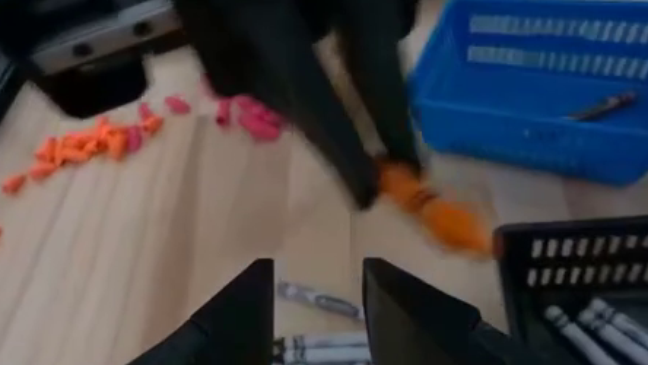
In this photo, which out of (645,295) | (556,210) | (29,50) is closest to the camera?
(29,50)

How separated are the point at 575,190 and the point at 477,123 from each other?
7.7 centimetres

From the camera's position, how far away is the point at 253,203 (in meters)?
0.352

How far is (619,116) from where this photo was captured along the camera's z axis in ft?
1.099

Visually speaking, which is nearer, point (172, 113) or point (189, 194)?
point (189, 194)

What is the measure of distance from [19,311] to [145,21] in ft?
0.977

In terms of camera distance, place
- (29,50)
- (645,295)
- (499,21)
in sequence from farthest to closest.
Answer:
(499,21) > (645,295) > (29,50)

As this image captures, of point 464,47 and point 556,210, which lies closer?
point 556,210

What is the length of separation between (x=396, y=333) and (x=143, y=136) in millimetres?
392

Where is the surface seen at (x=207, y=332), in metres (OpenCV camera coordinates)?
(-0.017, 0.022, 0.067)

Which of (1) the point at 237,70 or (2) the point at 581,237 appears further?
(2) the point at 581,237

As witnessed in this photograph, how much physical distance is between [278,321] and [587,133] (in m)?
0.206

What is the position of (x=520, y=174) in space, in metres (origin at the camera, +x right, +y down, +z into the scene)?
(0.128, -0.005, 0.323)

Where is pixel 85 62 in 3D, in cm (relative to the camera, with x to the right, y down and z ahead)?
(-8.2, -4.1, 15.7)

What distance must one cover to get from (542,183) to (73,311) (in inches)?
13.16

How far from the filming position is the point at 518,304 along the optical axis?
259 mm

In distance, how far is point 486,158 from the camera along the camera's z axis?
0.329 meters

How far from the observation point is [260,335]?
7.6cm

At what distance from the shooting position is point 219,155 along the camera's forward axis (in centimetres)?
39.2

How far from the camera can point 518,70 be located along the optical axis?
37.0 cm

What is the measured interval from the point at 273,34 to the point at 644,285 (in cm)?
24.2

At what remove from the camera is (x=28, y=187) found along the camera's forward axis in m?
0.420

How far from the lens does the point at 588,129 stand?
262 mm
